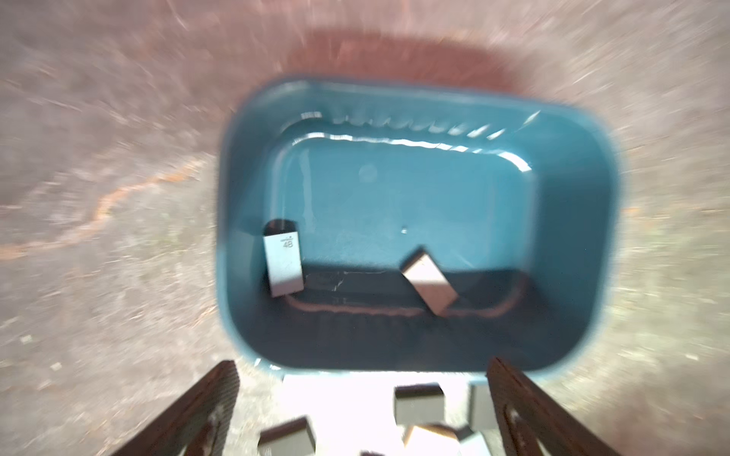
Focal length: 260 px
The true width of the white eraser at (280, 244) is 25 millimetres.
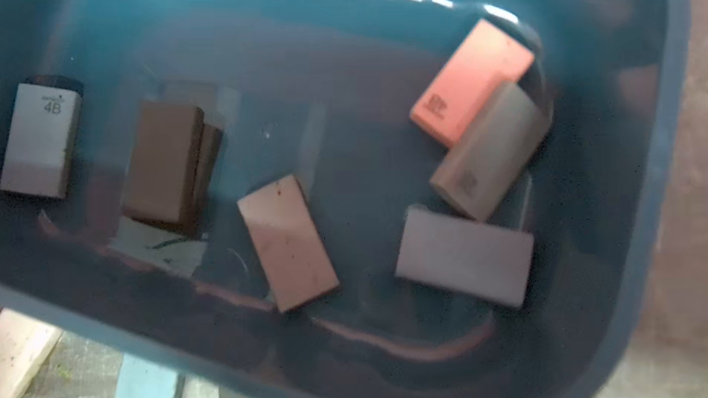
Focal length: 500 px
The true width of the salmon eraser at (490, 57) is 20 millimetres.
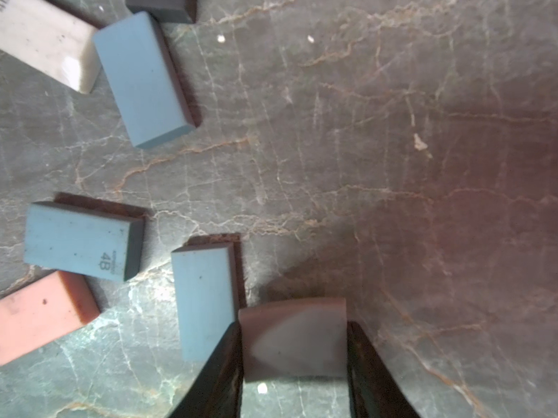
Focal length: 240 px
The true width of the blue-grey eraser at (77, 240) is 26 millimetres.
